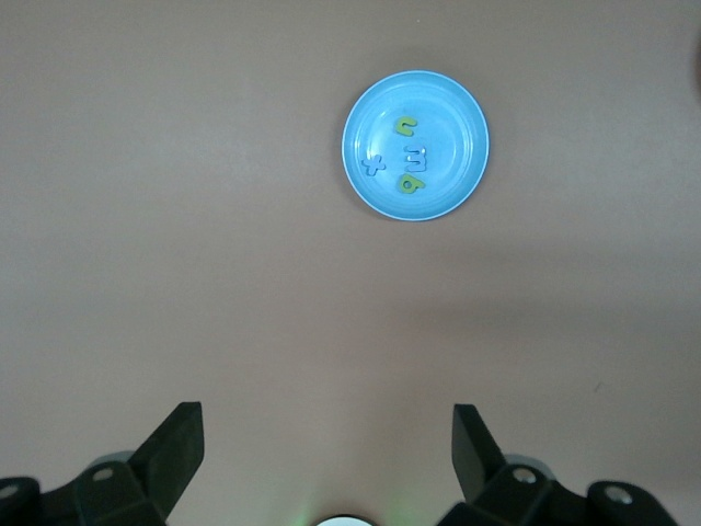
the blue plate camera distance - 23.0 in
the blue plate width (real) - 7.9 in
